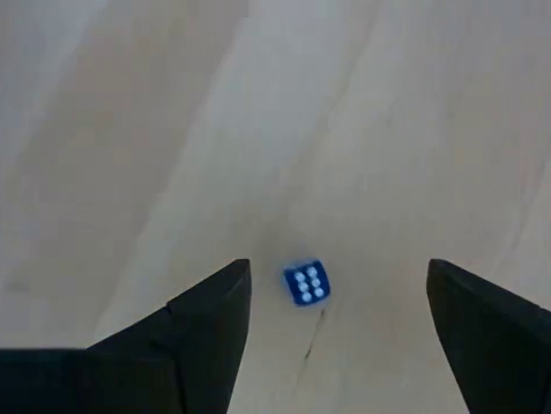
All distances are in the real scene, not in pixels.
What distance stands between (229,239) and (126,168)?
4.6 cm

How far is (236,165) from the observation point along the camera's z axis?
14.6 centimetres

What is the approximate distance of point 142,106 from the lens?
14.4 cm

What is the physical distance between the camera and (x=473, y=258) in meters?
0.155

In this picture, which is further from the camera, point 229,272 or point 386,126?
point 386,126

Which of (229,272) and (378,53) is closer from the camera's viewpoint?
(229,272)

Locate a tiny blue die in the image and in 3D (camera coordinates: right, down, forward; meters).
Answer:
(308, 283), at (0.013, 0.030, 0.146)

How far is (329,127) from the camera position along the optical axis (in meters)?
0.151

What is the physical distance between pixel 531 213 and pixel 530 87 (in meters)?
0.058

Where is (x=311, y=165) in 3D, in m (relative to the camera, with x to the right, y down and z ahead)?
(0.015, -0.016, 0.149)

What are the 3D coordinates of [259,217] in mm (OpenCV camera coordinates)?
(-6, 4, 146)

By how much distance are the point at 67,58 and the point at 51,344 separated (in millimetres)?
103

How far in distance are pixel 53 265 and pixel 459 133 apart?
168mm

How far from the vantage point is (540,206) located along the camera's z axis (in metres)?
0.160

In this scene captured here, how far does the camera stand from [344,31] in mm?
154

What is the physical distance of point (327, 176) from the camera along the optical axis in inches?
5.90

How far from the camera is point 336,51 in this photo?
153 mm
